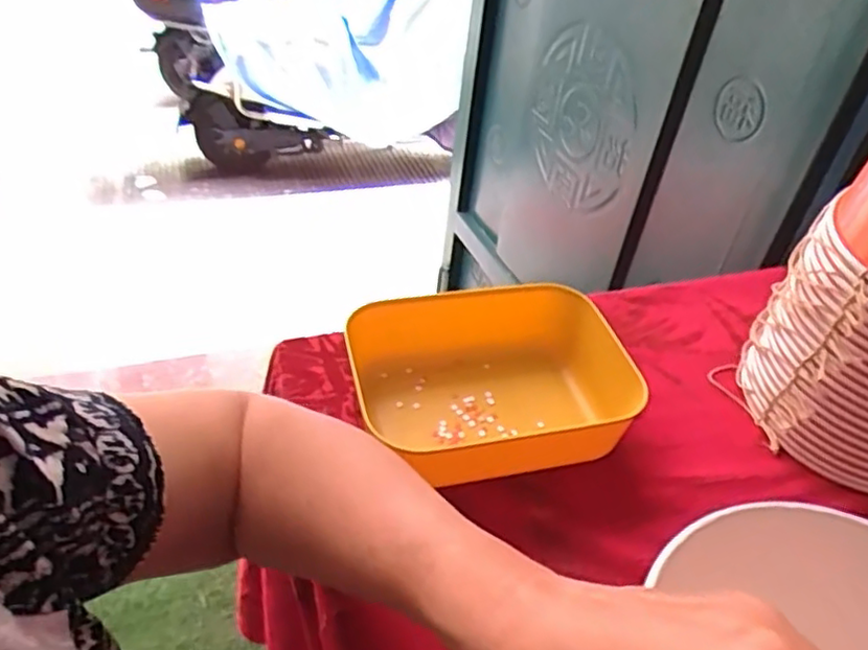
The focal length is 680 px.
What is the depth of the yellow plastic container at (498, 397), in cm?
47.6
